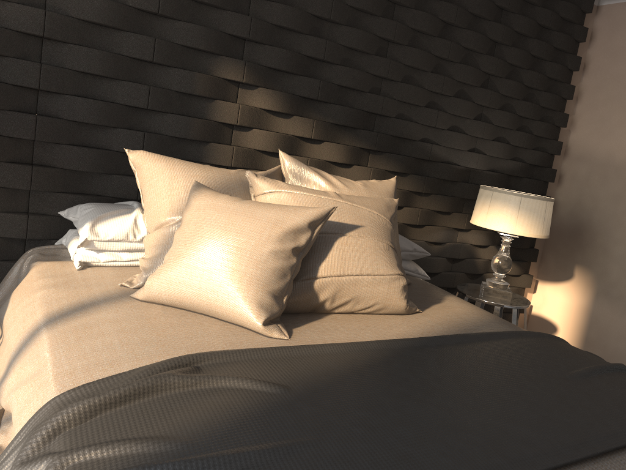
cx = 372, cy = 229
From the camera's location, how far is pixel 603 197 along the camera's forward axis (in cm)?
376

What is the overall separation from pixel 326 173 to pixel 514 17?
1.90 metres

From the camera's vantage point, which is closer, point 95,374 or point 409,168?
point 95,374

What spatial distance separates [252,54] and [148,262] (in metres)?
1.23

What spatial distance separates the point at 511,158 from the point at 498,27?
0.85m

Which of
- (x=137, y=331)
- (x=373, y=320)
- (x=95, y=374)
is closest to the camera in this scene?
(x=95, y=374)

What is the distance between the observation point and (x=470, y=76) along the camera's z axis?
128 inches

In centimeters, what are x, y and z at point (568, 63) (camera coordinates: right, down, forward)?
(137, -116, 375)

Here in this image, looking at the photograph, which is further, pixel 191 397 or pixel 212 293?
pixel 212 293

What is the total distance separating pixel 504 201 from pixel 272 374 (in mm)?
2032

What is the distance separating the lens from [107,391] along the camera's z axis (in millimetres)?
1055

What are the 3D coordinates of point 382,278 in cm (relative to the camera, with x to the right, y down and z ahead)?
(4, 17, 186)

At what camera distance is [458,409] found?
126cm

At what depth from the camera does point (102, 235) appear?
190cm

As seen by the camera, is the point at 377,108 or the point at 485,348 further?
the point at 377,108

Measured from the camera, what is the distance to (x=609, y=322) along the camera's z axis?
3650 millimetres

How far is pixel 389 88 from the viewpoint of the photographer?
301 centimetres

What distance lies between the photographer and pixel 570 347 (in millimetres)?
1960

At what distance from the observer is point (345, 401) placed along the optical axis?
1198 millimetres

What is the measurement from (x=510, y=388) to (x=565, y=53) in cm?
299

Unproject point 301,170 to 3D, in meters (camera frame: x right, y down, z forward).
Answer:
(-0.29, -0.25, 2.24)

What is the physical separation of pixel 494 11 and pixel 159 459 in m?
3.13

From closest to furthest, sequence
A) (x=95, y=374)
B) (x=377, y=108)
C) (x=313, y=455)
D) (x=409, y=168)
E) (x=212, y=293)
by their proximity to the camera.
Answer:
(x=313, y=455), (x=95, y=374), (x=212, y=293), (x=377, y=108), (x=409, y=168)
